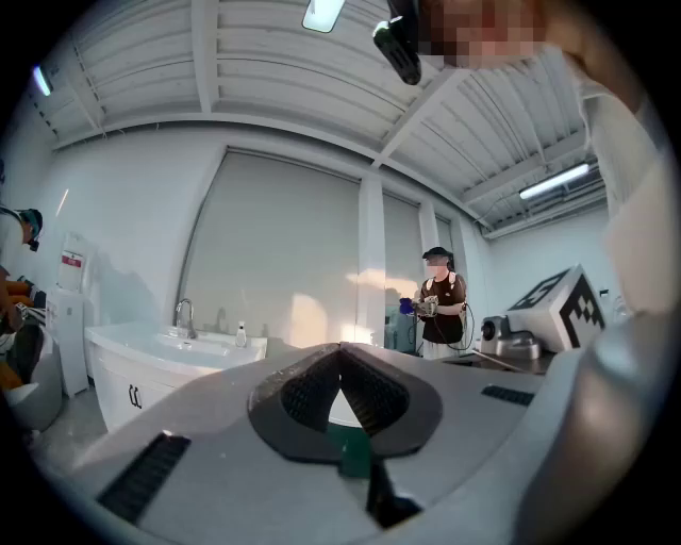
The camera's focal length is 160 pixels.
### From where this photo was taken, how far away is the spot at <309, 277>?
~53.3 inches

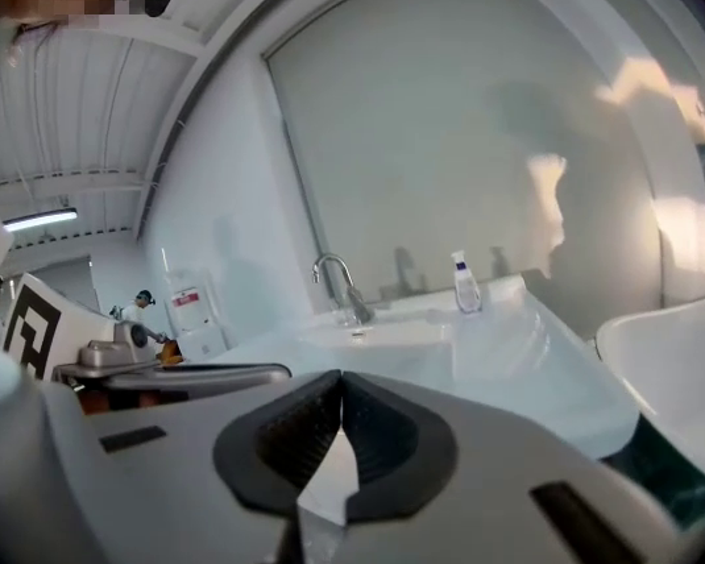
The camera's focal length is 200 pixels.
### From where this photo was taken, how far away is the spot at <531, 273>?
~21.9 inches

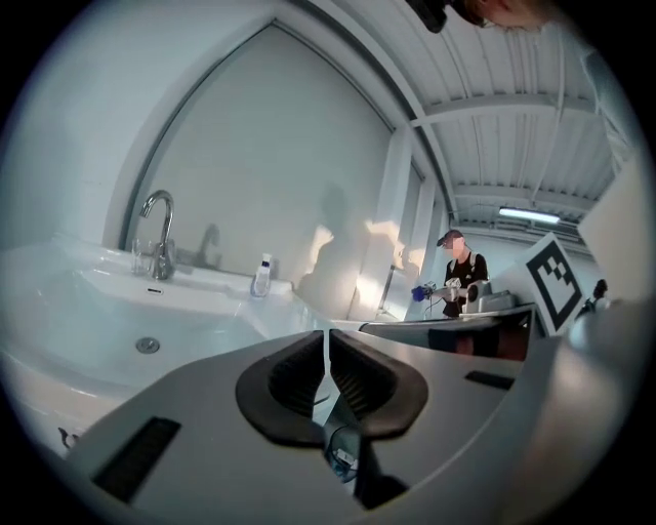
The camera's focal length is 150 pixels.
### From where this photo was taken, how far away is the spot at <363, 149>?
~43.9 inches

